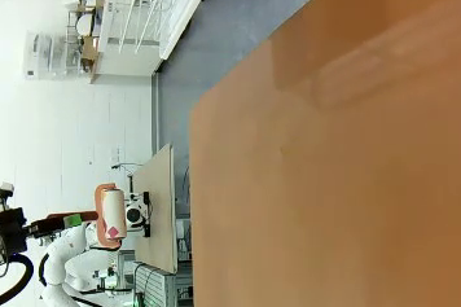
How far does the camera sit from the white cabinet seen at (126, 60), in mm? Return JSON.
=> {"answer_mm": 4024}
